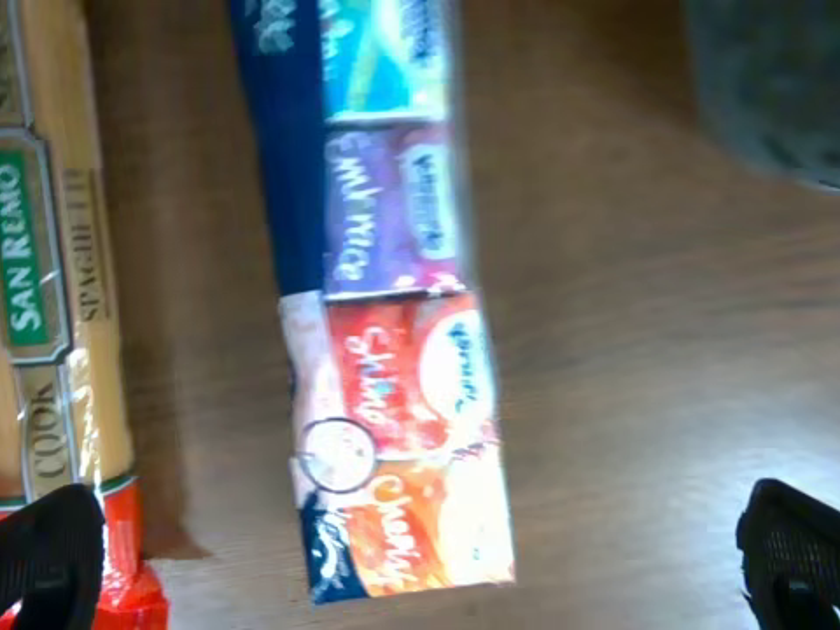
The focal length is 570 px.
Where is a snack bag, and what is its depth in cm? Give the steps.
Pixel: (403, 504)
Opposite edges: (282, 301), (471, 279)
Span in the image = √((471 − 282)² + (301 − 279)²) = 190 px
Actual span ≈ 6.1 cm
Distance = focal length × actual span / span in the image = 570 × 6.1 / 190 = 18.3 cm
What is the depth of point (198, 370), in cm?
23.8
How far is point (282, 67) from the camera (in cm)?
16.9
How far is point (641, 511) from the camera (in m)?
0.262
